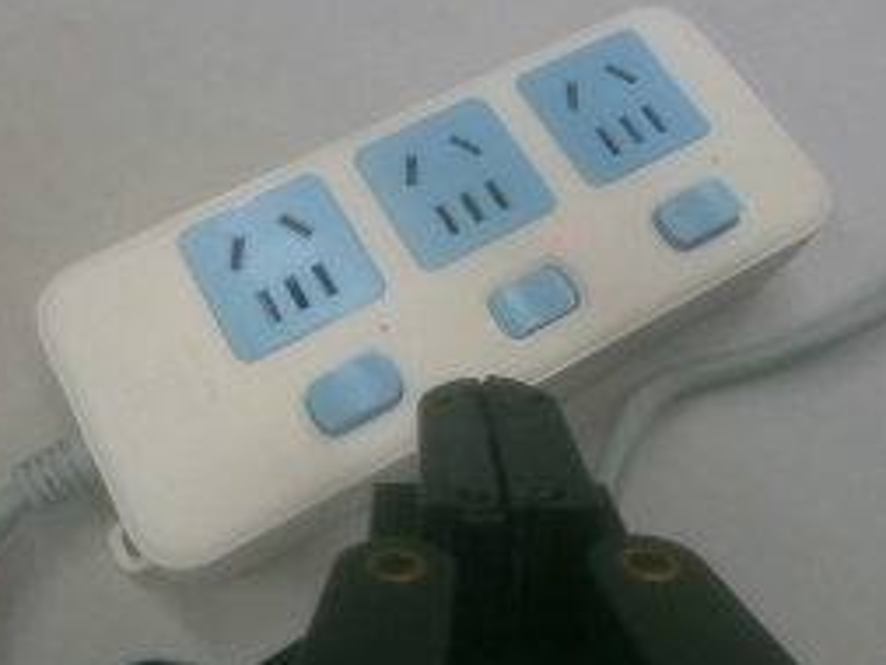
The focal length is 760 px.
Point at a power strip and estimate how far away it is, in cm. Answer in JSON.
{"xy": [425, 267], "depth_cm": 16.0}
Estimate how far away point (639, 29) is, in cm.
18.2
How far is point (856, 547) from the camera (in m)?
0.173
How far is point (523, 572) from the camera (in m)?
0.078
